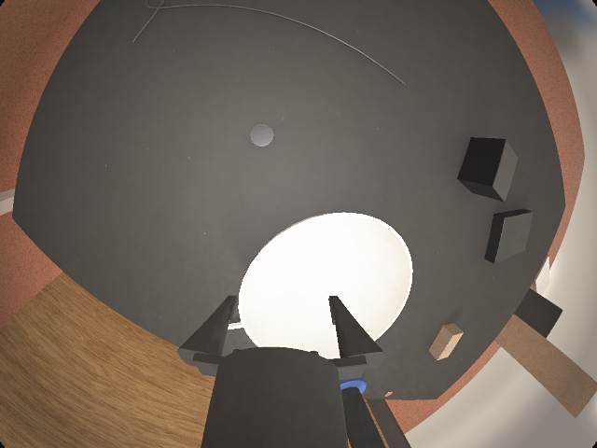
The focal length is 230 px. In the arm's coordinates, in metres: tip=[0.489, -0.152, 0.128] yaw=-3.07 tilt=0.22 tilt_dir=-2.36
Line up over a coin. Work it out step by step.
Coin: pixel (261, 134)
Going straight down, the gripper lands at: (272, 249)
Gap right in the picture ≈ -0.007 m
Gap up in the picture ≈ 0.117 m
Picture right, in the arm's axes = (cos(yaw), sin(yaw)) = (cos(-3.07), sin(-3.07)) = (-0.997, -0.072)
Picture up, in the arm's axes = (-sin(yaw), cos(yaw)) = (0.072, -0.997)
Move = gap right · picture right + gap up · picture up = -0.007 · (-0.997, -0.072) + 0.117 · (0.072, -0.997) = (0.015, -0.116) m
Goal = tip + move = (0.489, -0.152) + (0.015, -0.116) = (0.504, -0.268) m
Distance to move = √(0.015² + (-0.116)²) = 0.117 m
Already lined up (within 0.02 m)? 0.117 ≥ 0.02, so no
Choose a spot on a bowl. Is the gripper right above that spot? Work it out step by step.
Bowl: pixel (320, 272)
Going straight down, the gripper lands at: (272, 249)
Gap right in the picture ≈ 0.060 m
Gap up in the picture ≈ -0.047 m
Picture right, in the arm's axes = (cos(yaw), sin(yaw)) = (cos(-3.07), sin(-3.07)) = (-0.997, -0.072)
Picture up, in the arm's axes = (-sin(yaw), cos(yaw)) = (0.072, -0.997)
Move = gap right · picture right + gap up · picture up = 0.060 · (-0.997, -0.072) + (-0.047) · (0.072, -0.997) = (-0.063, 0.043) m
Goal = tip + move = (0.489, -0.152) + (-0.063, 0.043) = (0.426, -0.109) m
Distance to move = √((-0.063)² + 0.043²) = 0.076 m
Lined up (within 0.02 m)? 0.076 ≥ 0.02, so no
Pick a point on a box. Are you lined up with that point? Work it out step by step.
Box: pixel (488, 167)
Going straight down, the gripper lands at: (272, 249)
Gap right in the picture ≈ 0.290 m
Gap up in the picture ≈ 0.099 m
Picture right, in the arm's axes = (cos(yaw), sin(yaw)) = (cos(-3.07), sin(-3.07)) = (-0.997, -0.072)
Picture up, in the arm's axes = (-sin(yaw), cos(yaw)) = (0.072, -0.997)
Move = gap right · picture right + gap up · picture up = 0.290 · (-0.997, -0.072) + 0.099 · (0.072, -0.997) = (-0.282, -0.120) m
Goal = tip + move = (0.489, -0.152) + (-0.282, -0.120) = (0.207, -0.272) m
Distance to move = √((-0.282)² + (-0.120)²) = 0.306 m
Lined up (within 0.02 m)? 0.306 ≥ 0.02, so no
